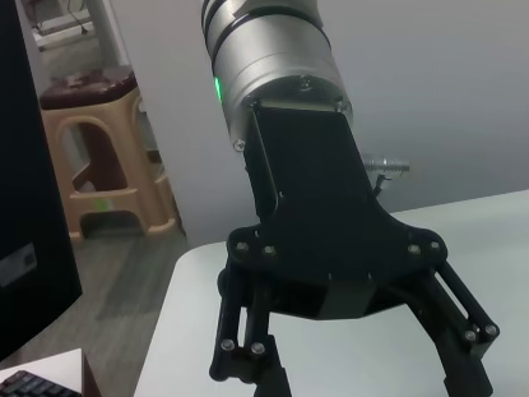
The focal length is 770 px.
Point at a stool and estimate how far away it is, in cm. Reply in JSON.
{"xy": [98, 101], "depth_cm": 232.0}
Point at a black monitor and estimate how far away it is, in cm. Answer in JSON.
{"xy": [15, 271], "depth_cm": 82.3}
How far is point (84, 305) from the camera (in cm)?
224.7
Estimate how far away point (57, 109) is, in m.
2.32
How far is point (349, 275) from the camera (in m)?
0.31
